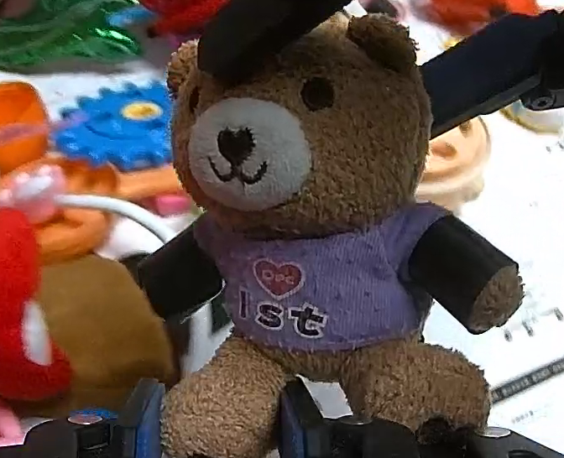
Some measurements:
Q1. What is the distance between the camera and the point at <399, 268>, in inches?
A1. Looks like 5.6 in.

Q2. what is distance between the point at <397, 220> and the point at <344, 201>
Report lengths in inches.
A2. roughly 0.6 in

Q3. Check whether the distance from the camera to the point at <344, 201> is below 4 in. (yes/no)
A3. No.

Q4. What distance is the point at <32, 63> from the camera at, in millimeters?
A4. It's 478 mm away.

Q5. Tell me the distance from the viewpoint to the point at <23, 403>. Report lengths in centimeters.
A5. The camera is 27.6 cm from the point at <23, 403>.

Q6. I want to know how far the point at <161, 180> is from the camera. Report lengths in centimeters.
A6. It's 38.1 cm away.

